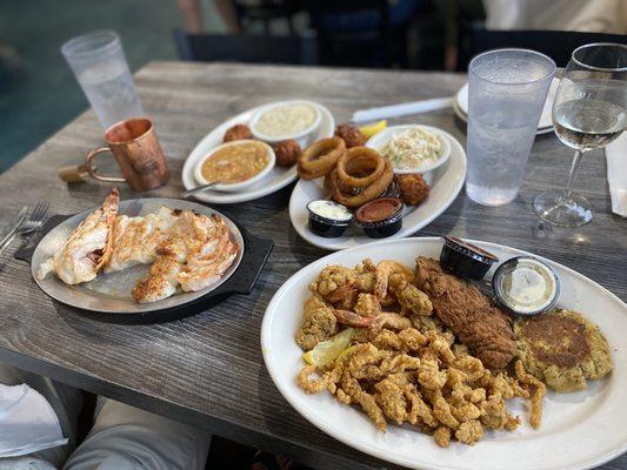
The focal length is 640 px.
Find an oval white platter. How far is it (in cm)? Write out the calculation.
Location: (412, 214)
Opposite edges: (294, 228), (464, 179)
Span in pixels = sqrt((464 - 294)^2 + (228 - 179)^2) = 177 px
Actual span ≈ 19.3 cm
Distance = focal length * actual span / span in pixels = 640 * 19.3 / 177 = 69.8 cm
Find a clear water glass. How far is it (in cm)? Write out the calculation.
Location: (504, 120)
Opposite edges: (487, 205), (517, 49)
Span in pixels = sqrt((517 - 487)^2 + (205 - 49)^2) = 159 px
Actual span ≈ 16.2 cm
Distance = focal length * actual span / span in pixels = 640 * 16.2 / 159 = 65.2 cm
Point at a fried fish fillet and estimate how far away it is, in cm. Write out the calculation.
Location: (467, 314)
Opposite edges: (417, 259), (511, 360)
Span in pixels = sqrt((511 - 417)^2 + (360 - 259)^2) = 138 px
Actual span ≈ 12.1 cm
Distance = focal length * actual span / span in pixels = 640 * 12.1 / 138 = 56.1 cm
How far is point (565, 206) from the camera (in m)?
0.682
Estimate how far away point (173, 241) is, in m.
0.643
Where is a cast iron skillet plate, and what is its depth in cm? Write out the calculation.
Location: (125, 280)
Opposite edges: (38, 282), (242, 242)
Span in pixels = sqrt((242 - 38)^2 + (282 - 242)^2) = 208 px
Actual span ≈ 20.9 cm
Distance = focal length * actual span / span in pixels = 640 * 20.9 / 208 = 64.3 cm
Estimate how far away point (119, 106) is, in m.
0.894
